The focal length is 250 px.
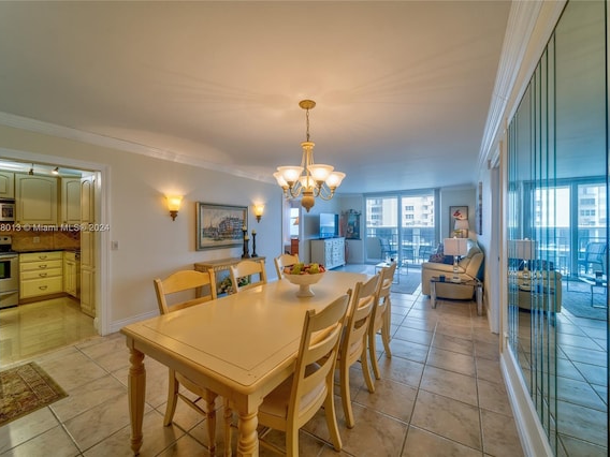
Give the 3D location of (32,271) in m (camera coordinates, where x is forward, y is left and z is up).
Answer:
(4.52, 4.61, -0.74)

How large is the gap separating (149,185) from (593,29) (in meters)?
4.18

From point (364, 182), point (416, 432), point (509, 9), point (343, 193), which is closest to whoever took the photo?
point (509, 9)

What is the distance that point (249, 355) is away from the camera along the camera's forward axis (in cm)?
118

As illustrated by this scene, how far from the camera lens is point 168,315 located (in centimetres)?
168

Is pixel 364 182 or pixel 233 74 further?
pixel 364 182

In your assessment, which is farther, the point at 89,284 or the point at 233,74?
the point at 89,284

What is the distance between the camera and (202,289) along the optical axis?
4551 millimetres

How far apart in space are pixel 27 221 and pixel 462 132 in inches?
265

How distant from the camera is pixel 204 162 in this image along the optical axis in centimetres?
420

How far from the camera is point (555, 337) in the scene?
1152 millimetres

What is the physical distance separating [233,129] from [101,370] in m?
2.71

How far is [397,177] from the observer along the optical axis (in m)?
5.69

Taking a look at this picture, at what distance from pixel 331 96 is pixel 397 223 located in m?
6.71

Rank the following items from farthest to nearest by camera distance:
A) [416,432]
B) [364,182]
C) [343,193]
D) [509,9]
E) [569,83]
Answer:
[343,193], [364,182], [416,432], [509,9], [569,83]

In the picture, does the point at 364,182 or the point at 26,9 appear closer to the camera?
the point at 26,9

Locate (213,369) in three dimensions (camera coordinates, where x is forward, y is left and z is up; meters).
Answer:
(1.08, 0.38, -0.59)

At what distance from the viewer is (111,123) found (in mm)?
2750

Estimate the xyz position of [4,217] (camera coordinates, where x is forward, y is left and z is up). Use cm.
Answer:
(432, 483, 18)

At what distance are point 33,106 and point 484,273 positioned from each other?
5909 millimetres

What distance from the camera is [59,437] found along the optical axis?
1736 millimetres

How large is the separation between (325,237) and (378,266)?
244 cm

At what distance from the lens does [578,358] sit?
961 millimetres
